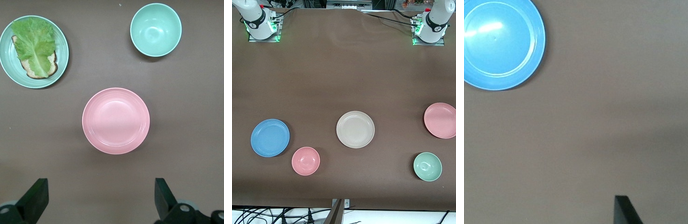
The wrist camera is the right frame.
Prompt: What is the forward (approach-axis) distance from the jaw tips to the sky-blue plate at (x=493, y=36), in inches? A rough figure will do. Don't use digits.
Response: fifteen inches

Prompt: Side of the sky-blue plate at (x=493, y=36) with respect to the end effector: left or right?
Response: left

